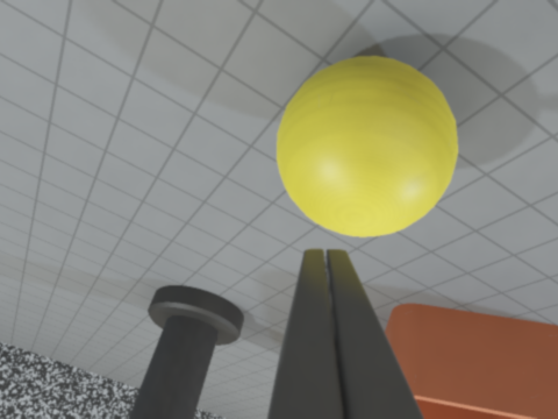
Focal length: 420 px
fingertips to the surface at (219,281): 25.5cm
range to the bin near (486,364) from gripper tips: 23.3cm
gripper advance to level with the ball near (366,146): 3.2cm
